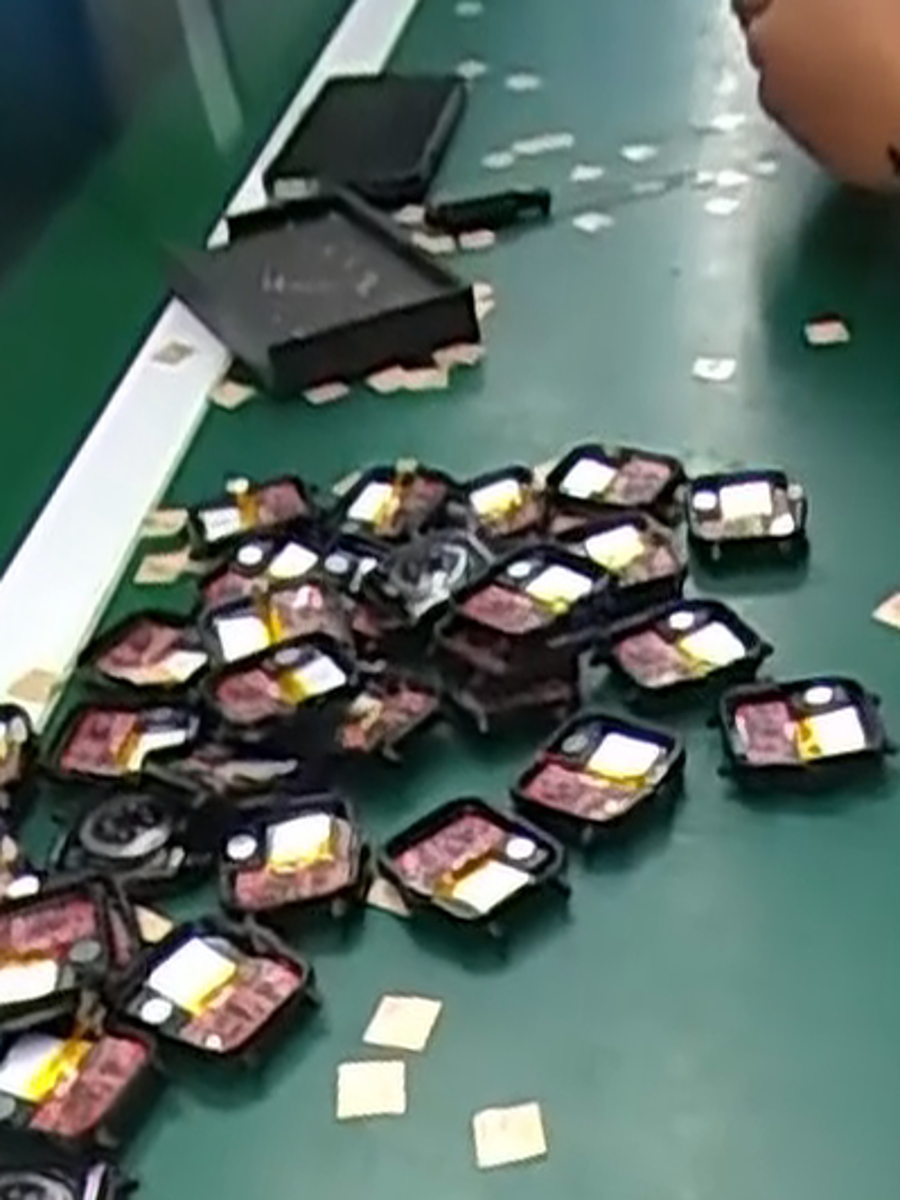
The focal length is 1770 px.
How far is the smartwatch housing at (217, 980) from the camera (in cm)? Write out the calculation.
Opposite edges: (156, 944), (281, 1031)
Real span ~ 3.7 cm
Span in the image = sqrt((281 - 156)**2 + (1031 - 944)**2) = 152 px
Depth = focal length * real span / span in the image = 1770 * 3.7 / 152 = 43.1 cm
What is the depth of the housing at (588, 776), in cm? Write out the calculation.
Opposite edges: (546, 741), (665, 800)
Real span ~ 3.7 cm
Span in the image = sqrt((665 - 546)**2 + (800 - 741)**2) = 133 px
Depth = focal length * real span / span in the image = 1770 * 3.7 / 133 = 49.2 cm
